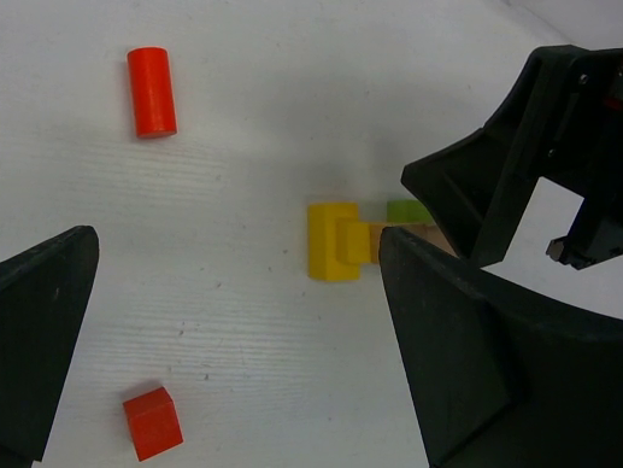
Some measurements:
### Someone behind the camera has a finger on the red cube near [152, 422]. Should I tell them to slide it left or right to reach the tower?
right

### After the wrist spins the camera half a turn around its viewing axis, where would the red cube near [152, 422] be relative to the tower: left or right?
right

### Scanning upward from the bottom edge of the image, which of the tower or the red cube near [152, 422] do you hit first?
the red cube

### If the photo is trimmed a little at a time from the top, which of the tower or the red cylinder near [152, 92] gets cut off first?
the red cylinder

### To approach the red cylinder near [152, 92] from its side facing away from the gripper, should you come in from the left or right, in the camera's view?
left

